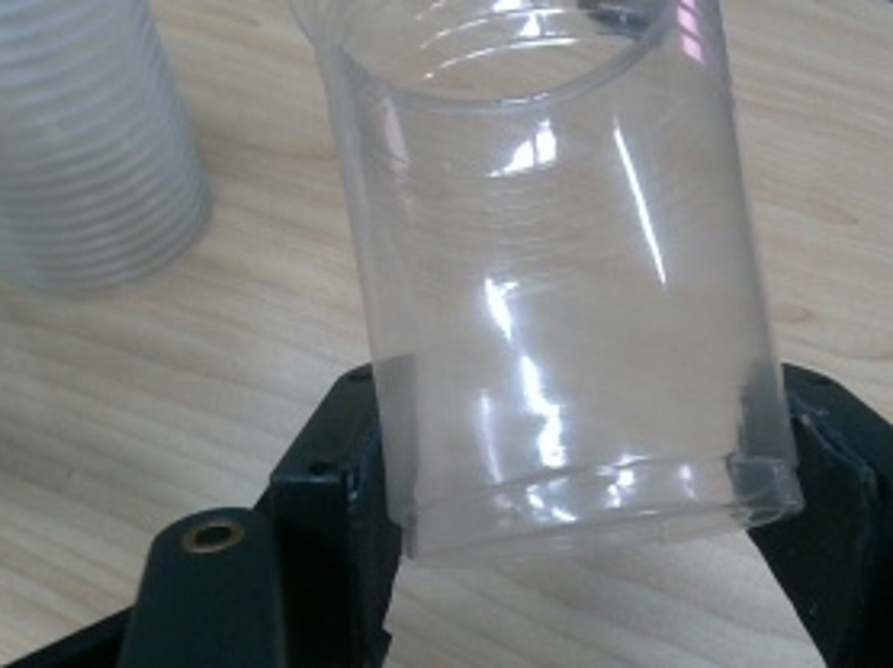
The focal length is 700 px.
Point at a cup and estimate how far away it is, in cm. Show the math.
Position in the image: (583, 412)
Endpoints: (365, 288), (748, 223)
Size in the image = √((748 - 365)² + (288 - 223)²) = 388 px
Physical size ≈ 4.5 cm
Depth = focal length · physical size / size in the image = 700 · 4.5 / 388 = 8.1 cm
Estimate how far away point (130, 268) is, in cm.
20.8
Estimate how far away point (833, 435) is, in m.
0.079
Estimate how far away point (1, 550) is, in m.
0.166
